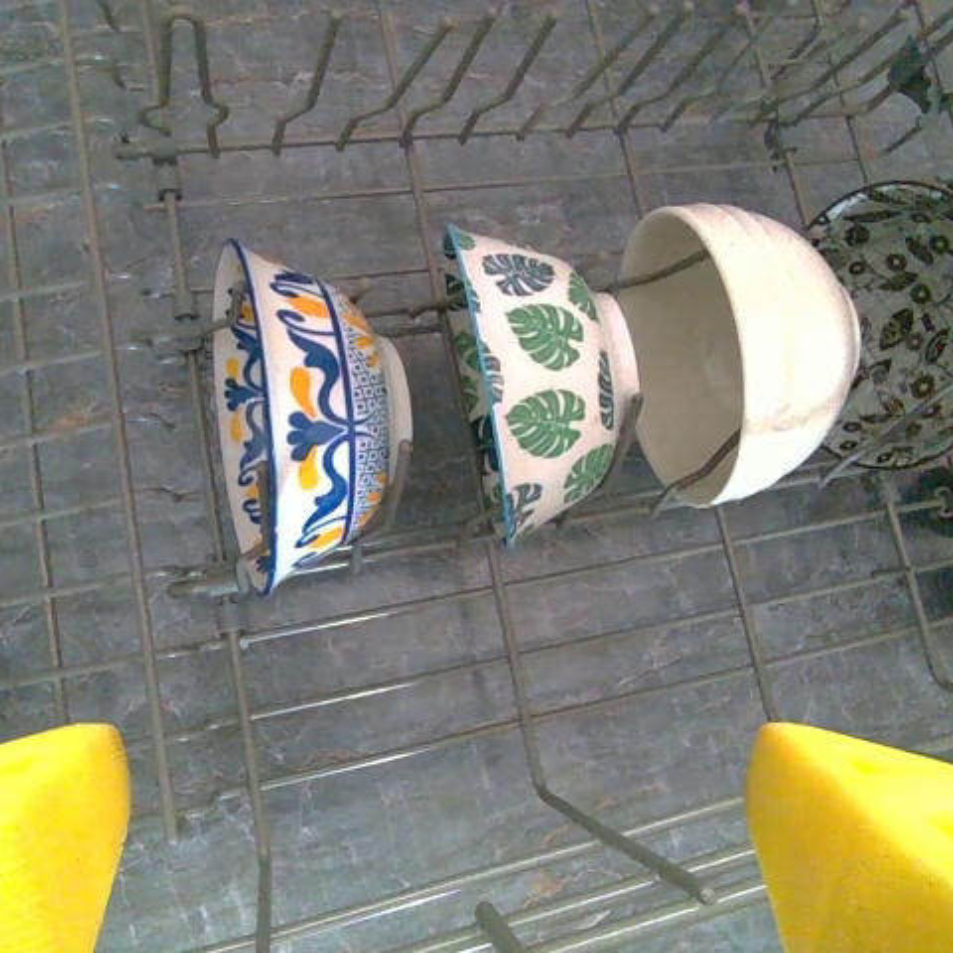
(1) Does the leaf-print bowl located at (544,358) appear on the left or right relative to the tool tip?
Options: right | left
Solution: right
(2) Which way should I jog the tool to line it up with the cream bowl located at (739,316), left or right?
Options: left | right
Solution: right
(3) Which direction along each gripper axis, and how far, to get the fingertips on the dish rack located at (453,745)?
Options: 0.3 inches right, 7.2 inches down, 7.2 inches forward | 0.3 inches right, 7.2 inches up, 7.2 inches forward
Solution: 0.3 inches right, 7.2 inches down, 7.2 inches forward
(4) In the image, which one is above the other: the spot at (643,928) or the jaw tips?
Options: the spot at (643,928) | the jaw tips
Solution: the jaw tips
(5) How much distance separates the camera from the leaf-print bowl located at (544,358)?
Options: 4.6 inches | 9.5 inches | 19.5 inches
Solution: 9.5 inches
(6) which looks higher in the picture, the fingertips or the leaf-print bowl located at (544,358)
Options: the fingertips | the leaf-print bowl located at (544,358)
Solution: the leaf-print bowl located at (544,358)
